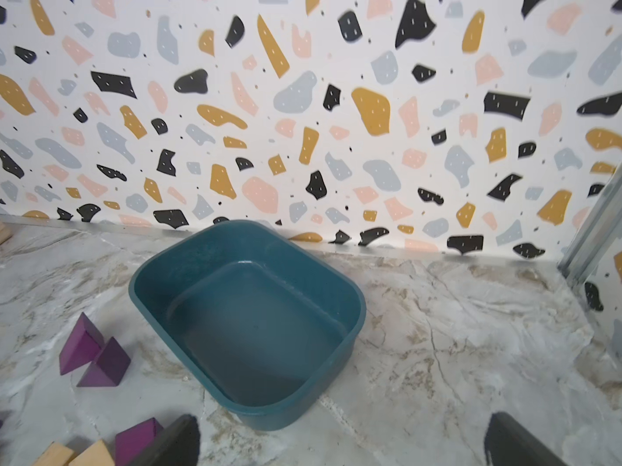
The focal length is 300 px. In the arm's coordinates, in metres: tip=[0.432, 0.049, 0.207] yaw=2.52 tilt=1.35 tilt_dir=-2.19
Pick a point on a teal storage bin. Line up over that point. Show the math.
Teal storage bin: pixel (258, 316)
Where the gripper would land: below the picture
Error right in the picture: about -0.109 m
Error up in the picture: about 0.201 m
Picture right, in the arm's axes = (cos(yaw), sin(yaw)) = (cos(2.52), sin(2.52)) = (-0.813, 0.582)
Picture up, in the arm's axes = (-sin(yaw), cos(yaw)) = (-0.582, -0.813)
Move = error right * picture right + error up * picture up = -0.109 * (-0.813, 0.582) + 0.201 * (-0.582, -0.813) = (-0.028, -0.227) m
New position = tip + move = (0.432, 0.049) + (-0.028, -0.227) = (0.404, -0.178) m
Length of the move = sqrt((-0.028)^2 + (-0.227)^2) = 0.229 m
Already lined up (within 0.02 m)? 0.229 >= 0.02, so no
